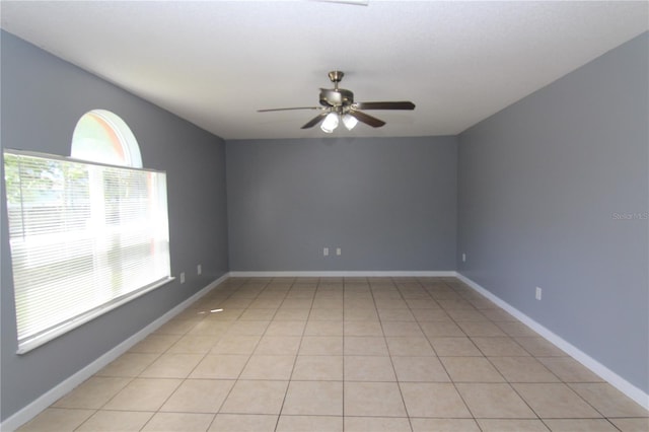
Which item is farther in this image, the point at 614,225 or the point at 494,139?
the point at 494,139

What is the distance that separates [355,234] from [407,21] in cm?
378

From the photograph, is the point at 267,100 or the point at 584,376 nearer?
the point at 584,376

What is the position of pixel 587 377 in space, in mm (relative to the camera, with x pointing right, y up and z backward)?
(1940, -1192, -2299)

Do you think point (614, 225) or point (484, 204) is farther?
point (484, 204)

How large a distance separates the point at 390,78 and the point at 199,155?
2.86 meters

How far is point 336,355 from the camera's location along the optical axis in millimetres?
2689

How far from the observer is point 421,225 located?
5.21 meters

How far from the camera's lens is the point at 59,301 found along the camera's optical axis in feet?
7.16

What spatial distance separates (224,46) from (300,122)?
203 cm

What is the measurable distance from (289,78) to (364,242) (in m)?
3.26

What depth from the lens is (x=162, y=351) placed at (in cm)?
280

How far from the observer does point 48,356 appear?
2062 mm

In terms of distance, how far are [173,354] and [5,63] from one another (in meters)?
2.37

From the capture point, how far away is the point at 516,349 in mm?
2744

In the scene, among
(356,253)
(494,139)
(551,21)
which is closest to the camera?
(551,21)

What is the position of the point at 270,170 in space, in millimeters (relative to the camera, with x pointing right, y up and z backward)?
(-914, 760, -5254)

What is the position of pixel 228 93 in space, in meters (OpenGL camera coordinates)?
(-0.90, 1.15, -2.94)

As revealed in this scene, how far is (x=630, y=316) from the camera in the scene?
2.07 m

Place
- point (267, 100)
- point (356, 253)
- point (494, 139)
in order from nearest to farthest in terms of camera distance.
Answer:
point (267, 100) → point (494, 139) → point (356, 253)

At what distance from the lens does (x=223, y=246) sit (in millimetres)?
5133

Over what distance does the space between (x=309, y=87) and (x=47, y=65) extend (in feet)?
6.13

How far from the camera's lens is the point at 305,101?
127 inches
